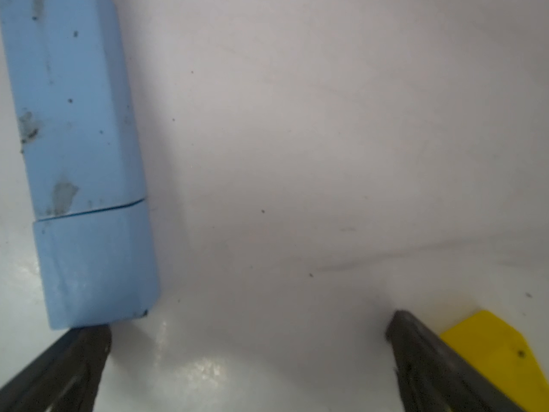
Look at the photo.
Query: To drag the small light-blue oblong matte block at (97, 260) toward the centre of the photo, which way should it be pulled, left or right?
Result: right
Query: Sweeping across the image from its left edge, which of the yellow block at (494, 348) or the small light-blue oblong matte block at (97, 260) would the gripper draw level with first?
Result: the small light-blue oblong matte block
